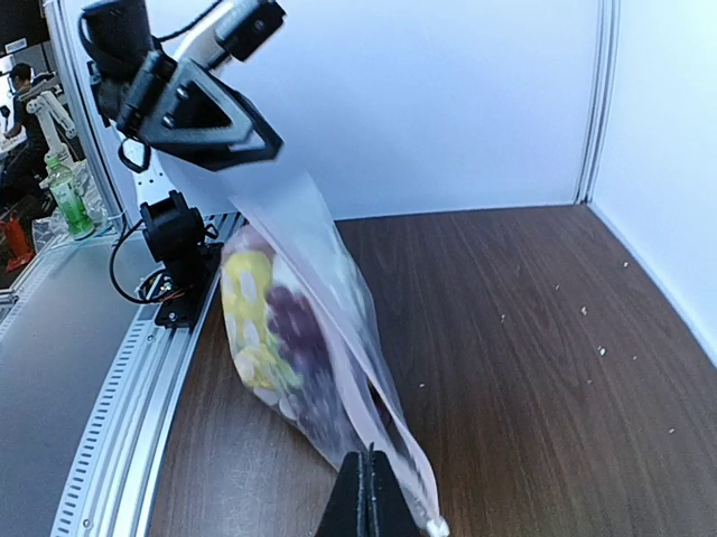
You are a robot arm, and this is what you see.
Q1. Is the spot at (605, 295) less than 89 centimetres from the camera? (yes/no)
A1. Yes.

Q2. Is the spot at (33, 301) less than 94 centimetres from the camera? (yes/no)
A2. Yes.

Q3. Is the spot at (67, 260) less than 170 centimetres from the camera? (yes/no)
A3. Yes.

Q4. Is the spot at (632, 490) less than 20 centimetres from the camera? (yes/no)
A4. No.

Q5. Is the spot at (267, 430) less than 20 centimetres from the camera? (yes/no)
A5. No.

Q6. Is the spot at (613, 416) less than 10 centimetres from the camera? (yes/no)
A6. No.

